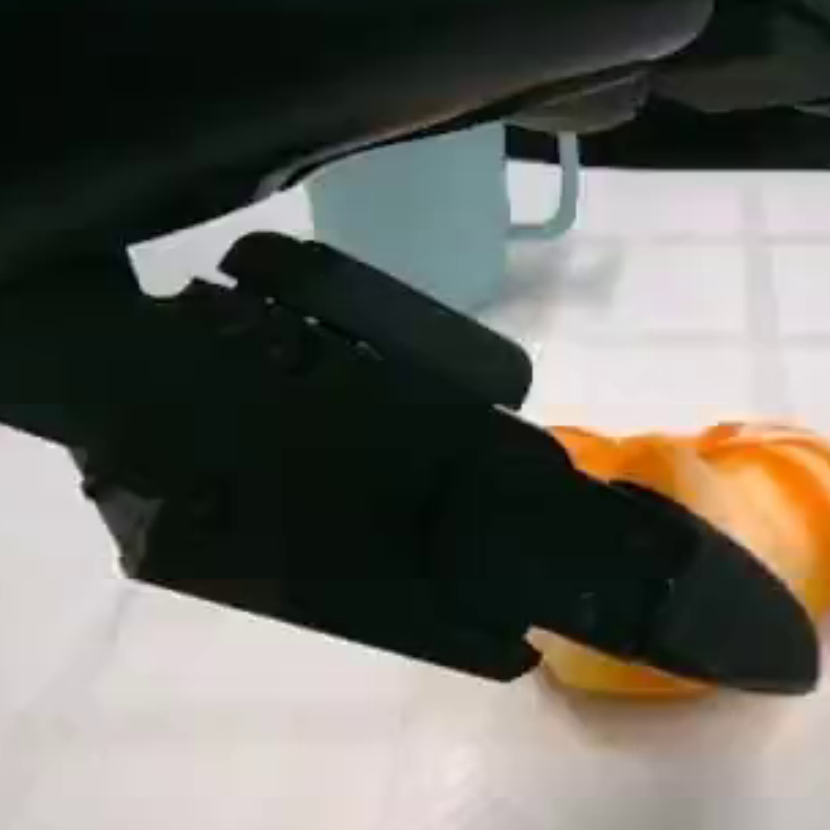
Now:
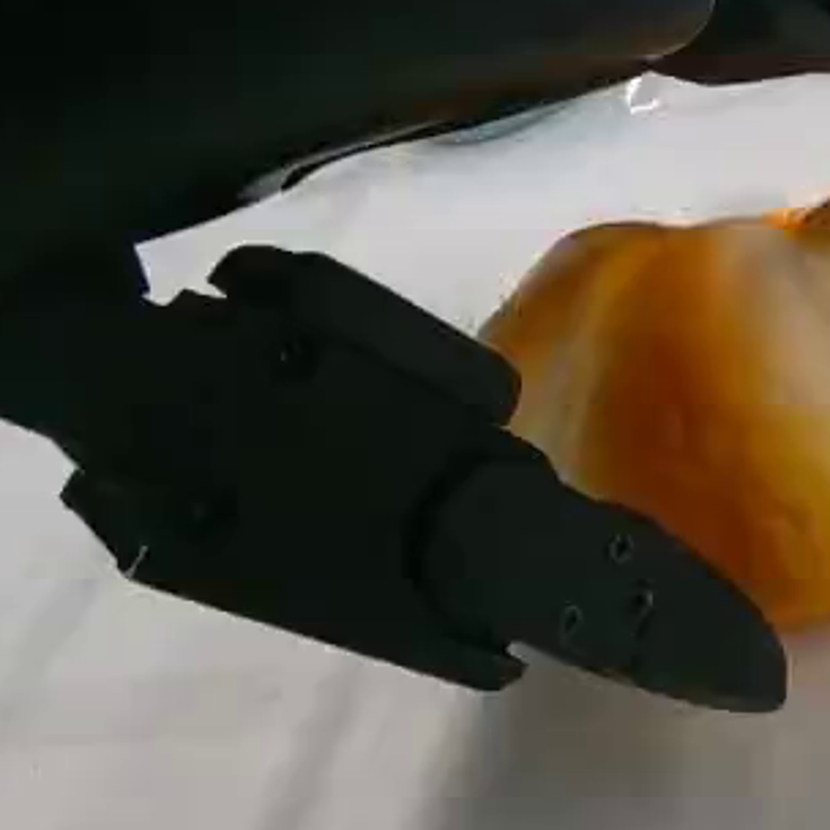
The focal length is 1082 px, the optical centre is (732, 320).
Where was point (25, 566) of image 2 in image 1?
[36, 611]
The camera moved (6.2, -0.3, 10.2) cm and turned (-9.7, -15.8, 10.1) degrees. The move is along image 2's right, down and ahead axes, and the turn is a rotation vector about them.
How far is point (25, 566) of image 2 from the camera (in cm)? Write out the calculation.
Match in image 1: (36, 611)
Lens distortion: too large to triangulate
Estimated depth ≈ 22.3 cm
